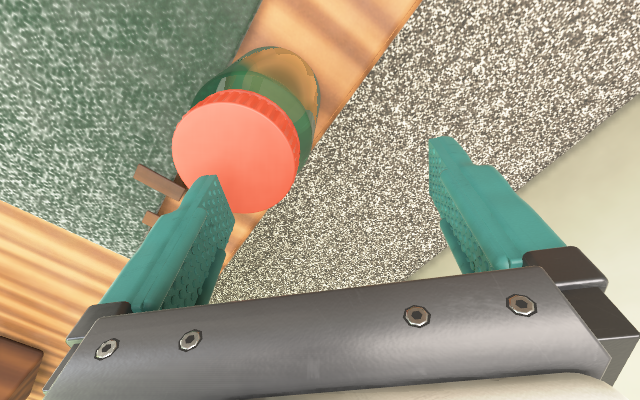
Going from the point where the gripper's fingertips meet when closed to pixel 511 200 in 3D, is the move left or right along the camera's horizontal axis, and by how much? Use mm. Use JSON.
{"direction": "right", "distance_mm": 54}

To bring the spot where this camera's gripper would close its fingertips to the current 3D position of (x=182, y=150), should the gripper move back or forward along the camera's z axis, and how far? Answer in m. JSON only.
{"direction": "forward", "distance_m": 0.023}

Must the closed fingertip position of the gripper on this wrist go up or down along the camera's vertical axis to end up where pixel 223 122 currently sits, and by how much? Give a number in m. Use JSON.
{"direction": "up", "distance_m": 0.031}

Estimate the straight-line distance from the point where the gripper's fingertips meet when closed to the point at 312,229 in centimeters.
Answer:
114.7

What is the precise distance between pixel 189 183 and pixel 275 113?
64mm

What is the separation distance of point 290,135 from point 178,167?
65 mm

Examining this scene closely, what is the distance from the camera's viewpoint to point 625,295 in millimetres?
726

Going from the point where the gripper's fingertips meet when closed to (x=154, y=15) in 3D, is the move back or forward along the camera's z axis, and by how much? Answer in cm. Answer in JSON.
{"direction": "forward", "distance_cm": 9.9}

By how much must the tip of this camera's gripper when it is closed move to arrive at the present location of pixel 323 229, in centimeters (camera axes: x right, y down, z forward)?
(1.2, 12.4, 113.6)

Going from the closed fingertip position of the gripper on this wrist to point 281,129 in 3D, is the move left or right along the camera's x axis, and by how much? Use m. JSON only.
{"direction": "left", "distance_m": 0.022}

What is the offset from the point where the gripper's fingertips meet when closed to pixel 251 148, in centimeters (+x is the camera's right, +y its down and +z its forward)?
(-3.8, -1.9, 2.0)

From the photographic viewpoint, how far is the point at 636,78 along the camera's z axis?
36.27 inches

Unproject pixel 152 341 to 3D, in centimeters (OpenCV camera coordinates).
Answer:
(-3.3, 2.8, 6.5)

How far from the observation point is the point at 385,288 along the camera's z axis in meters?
0.07

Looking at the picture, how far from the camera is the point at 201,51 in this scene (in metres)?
0.27

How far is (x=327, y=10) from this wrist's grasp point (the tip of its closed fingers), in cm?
16.8

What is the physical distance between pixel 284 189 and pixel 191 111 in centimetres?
6.2

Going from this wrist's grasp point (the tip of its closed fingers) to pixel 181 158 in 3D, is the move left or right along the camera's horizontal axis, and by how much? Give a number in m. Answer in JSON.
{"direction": "left", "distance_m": 0.077}

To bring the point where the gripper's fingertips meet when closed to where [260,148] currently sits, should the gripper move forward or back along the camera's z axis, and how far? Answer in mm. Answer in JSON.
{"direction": "forward", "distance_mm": 20}

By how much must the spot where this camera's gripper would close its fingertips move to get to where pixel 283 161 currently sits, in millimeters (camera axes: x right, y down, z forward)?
(-21, -13, 23)
